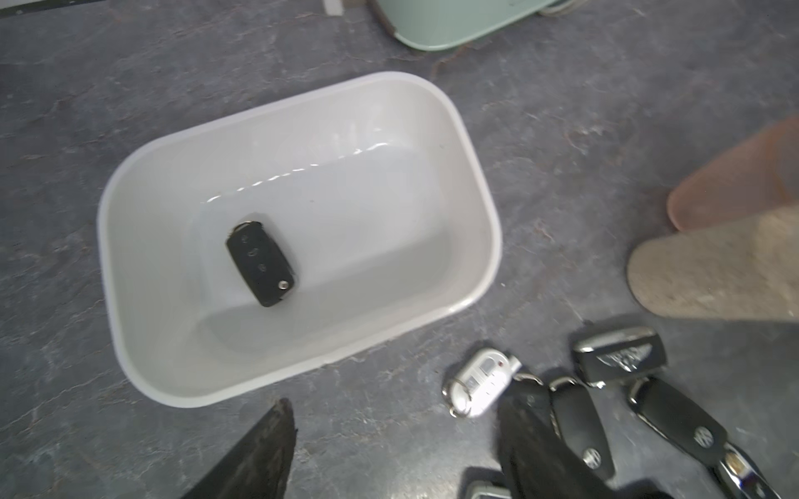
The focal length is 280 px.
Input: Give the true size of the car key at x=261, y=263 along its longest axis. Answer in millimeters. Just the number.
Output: 69
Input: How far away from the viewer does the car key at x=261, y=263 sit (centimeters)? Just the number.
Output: 22.2
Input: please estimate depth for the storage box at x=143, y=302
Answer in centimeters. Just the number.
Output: 18.9
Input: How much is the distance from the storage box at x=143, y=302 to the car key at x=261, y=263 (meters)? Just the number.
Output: 0.076
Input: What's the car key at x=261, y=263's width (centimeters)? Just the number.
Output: 3.5
